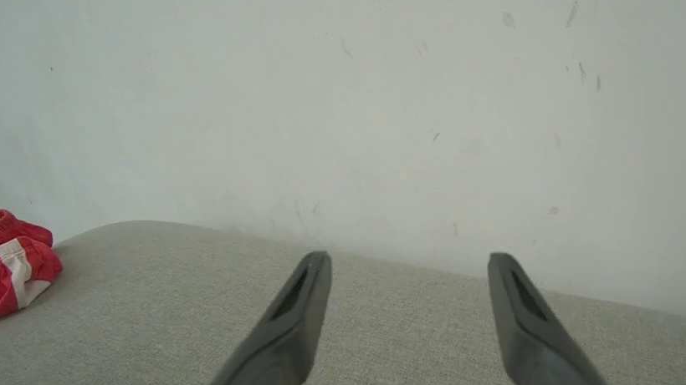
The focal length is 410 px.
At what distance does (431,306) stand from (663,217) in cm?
27.9

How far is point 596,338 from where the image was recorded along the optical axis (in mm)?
329

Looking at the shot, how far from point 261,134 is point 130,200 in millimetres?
399

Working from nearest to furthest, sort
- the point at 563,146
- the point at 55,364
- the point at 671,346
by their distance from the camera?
the point at 671,346
the point at 55,364
the point at 563,146

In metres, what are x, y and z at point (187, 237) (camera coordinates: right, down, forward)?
(-0.204, 0.061, 0.586)

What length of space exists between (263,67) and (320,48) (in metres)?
0.102

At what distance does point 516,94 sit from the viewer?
1.422 feet

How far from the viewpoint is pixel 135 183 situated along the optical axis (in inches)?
34.44

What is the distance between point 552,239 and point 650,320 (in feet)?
0.500

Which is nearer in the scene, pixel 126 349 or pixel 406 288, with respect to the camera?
pixel 126 349

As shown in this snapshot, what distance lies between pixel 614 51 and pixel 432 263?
1.171 feet

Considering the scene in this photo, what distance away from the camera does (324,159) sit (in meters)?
0.617

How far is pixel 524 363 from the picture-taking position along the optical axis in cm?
7.4

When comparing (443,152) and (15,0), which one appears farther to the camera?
(15,0)

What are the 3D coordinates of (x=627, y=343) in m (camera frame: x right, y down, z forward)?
(0.247, 0.133, 0.320)

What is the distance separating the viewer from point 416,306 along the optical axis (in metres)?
0.396

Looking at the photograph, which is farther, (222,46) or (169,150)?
(169,150)

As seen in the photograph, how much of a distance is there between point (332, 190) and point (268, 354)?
0.559m

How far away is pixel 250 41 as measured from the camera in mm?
591

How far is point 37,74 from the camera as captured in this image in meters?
0.867

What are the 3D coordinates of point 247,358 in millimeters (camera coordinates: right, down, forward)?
(-17, 31, 78)

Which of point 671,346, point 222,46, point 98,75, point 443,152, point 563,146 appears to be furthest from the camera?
point 98,75

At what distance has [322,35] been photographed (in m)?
0.528
